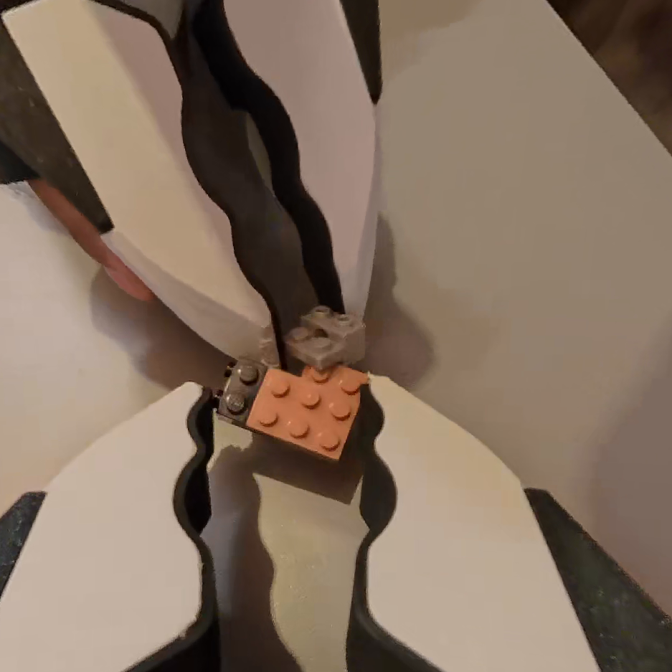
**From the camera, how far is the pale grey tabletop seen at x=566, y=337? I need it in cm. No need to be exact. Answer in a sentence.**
In this image, the depth of the pale grey tabletop seen at x=566, y=337 is roughly 19 cm.

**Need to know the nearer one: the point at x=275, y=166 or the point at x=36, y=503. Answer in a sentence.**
When the point at x=275, y=166 and the point at x=36, y=503 are compared by distance to the camera, the closer is the point at x=36, y=503.

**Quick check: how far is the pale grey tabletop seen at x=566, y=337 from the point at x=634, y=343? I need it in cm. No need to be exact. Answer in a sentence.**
The direct distance between the pale grey tabletop seen at x=566, y=337 and the point at x=634, y=343 works out to 2 cm.

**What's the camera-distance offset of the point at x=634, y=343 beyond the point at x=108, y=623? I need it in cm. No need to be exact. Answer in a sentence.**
The point at x=634, y=343 is farther from the camera than the point at x=108, y=623 by 12 cm.

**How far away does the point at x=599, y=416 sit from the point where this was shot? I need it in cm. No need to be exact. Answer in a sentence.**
The z-distance from the camera to the point at x=599, y=416 is 17 cm.

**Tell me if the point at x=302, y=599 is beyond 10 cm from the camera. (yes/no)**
yes

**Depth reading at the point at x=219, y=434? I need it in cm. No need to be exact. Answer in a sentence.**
Looking through the camera, the point at x=219, y=434 is about 17 cm away.

